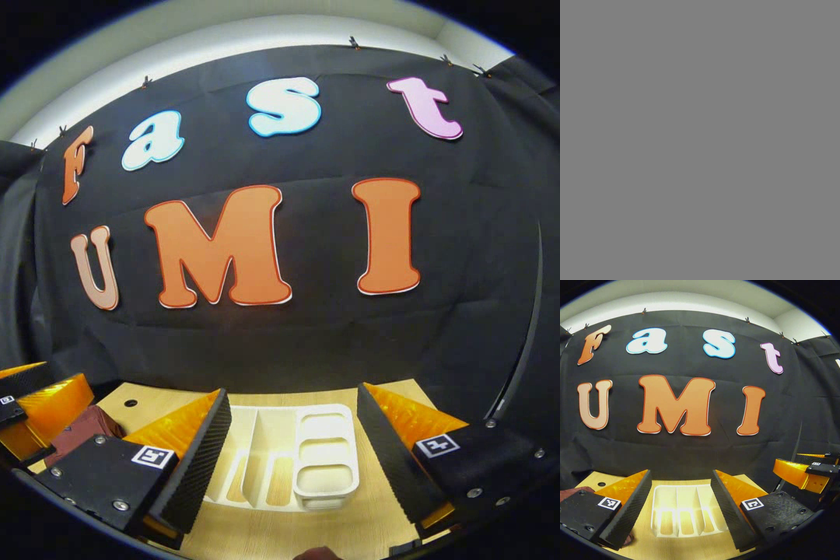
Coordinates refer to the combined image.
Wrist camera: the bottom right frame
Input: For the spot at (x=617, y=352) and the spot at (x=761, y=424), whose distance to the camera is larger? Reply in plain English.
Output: Checking the spot at (x=617, y=352) against the spot at (x=761, y=424), the farther from the camera turns out to be the spot at (x=761, y=424).
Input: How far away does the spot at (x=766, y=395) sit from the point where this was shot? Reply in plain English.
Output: In camera coordinates, the spot at (x=766, y=395) has a depth of 56.9 cm.
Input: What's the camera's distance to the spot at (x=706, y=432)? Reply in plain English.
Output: The spot at (x=706, y=432) is at a depth of 53.3 cm.
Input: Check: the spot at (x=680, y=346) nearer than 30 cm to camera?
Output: no
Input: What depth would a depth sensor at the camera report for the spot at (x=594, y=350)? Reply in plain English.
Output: The camera sees the spot at (x=594, y=350) at a depth of 34.1 cm.
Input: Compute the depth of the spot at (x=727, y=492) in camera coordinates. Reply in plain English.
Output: The depth of the spot at (x=727, y=492) is 9.0 cm.
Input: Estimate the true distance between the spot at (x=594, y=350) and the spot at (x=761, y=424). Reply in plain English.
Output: Taking depth into account, the spot at (x=594, y=350) and the spot at (x=761, y=424) are 94.0 cm apart.
